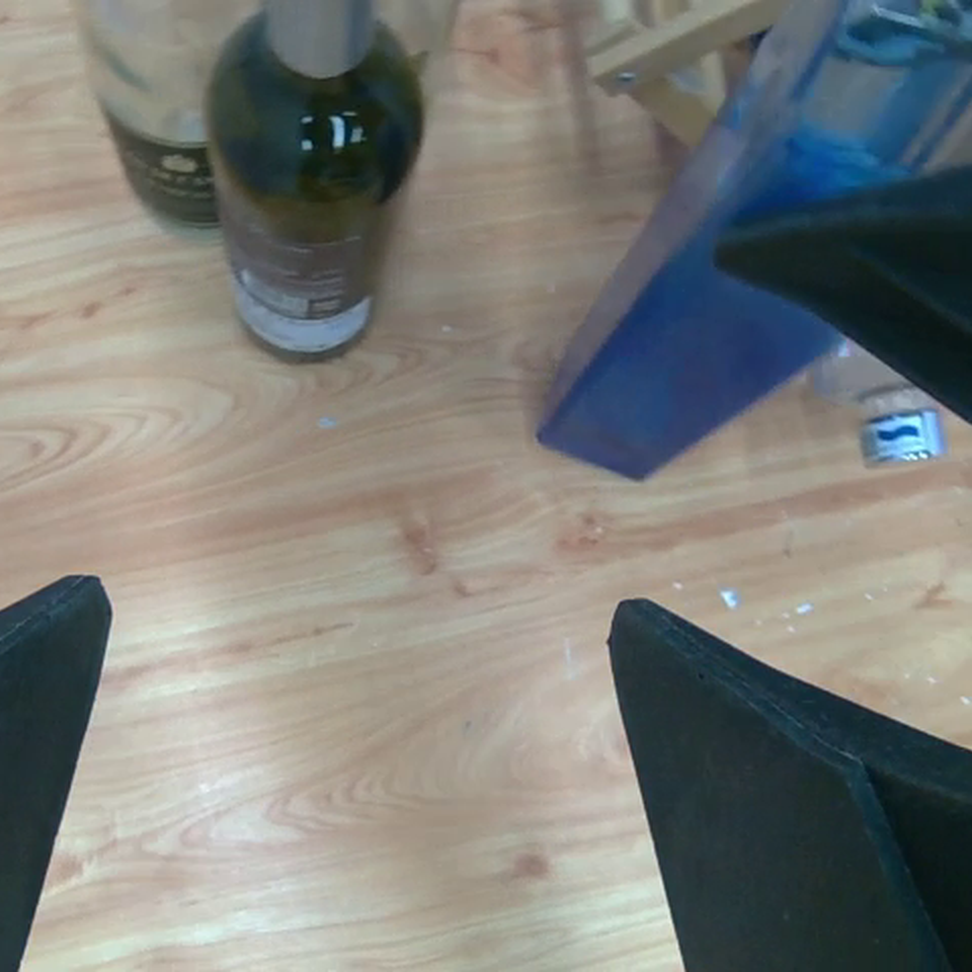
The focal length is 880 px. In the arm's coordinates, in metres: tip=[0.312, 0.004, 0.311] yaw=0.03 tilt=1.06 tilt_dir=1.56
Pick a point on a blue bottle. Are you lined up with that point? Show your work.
Blue bottle: pixel (902, 90)
Spot straight below the gripper: (323, 642)
Offset right in the picture ~ 0.125 m
Offset up in the picture ~ 0.121 m
Picture right, in the arm's axes = (cos(yaw), sin(yaw)) = (cos(0.03), sin(0.03)) = (1.000, 0.030)
Picture up, in the arm's axes = (-sin(yaw), cos(yaw)) = (-0.030, 1.000)
Move = offset right * picture right + offset up * picture up = 0.125 * (1.000, 0.030) + 0.121 * (-0.030, 1.000) = (0.121, 0.125) m
New position = tip + move = (0.312, 0.004) + (0.121, 0.125) = (0.433, 0.129) m
Length of the move = sqrt(0.121**2 + 0.125**2) = 0.174 m
Lined up (within 0.02 m)? 0.174 >= 0.02, so no
